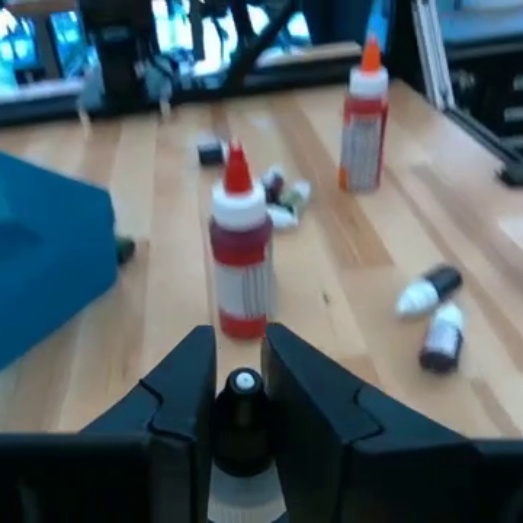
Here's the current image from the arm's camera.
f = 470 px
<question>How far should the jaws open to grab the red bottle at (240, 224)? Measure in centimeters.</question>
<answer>I'd say 3.1 centimeters.</answer>
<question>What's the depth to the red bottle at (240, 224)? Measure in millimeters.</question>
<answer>238 millimeters from the camera.</answer>
